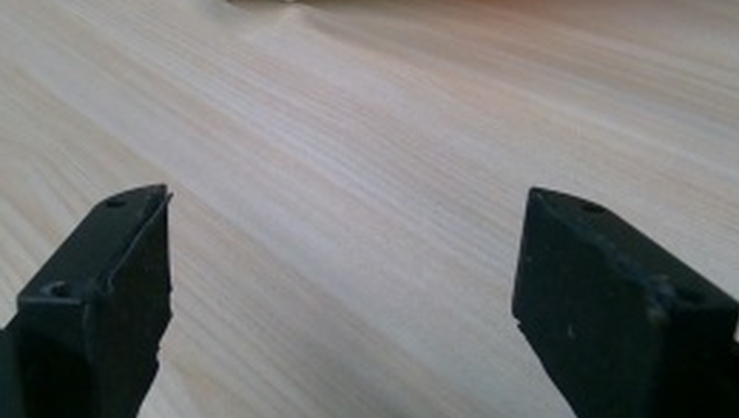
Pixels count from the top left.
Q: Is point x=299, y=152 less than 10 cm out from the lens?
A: No.
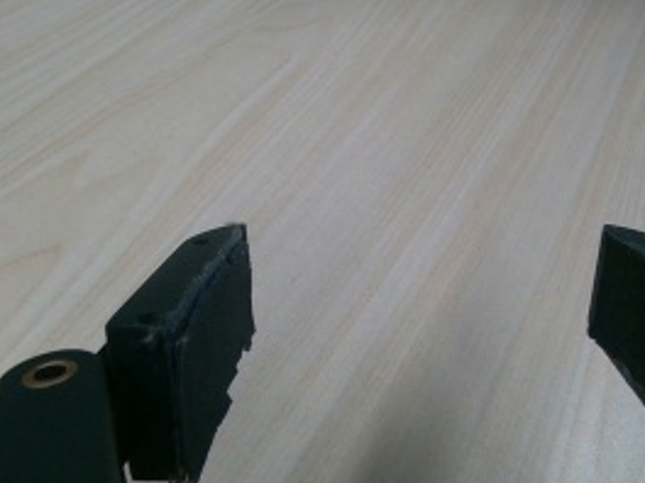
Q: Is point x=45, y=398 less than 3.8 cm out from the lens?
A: No.
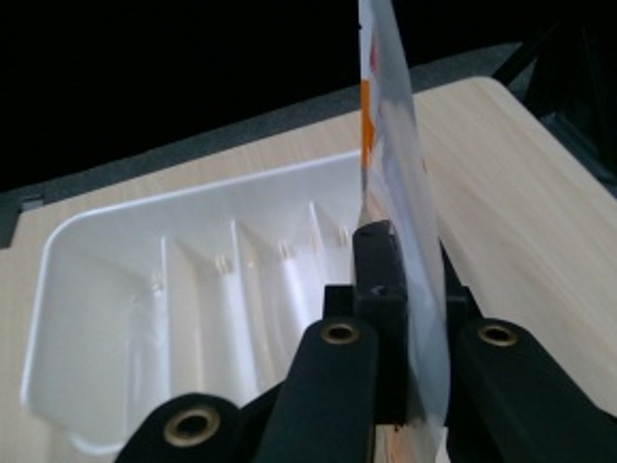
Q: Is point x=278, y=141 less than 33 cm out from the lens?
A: No.
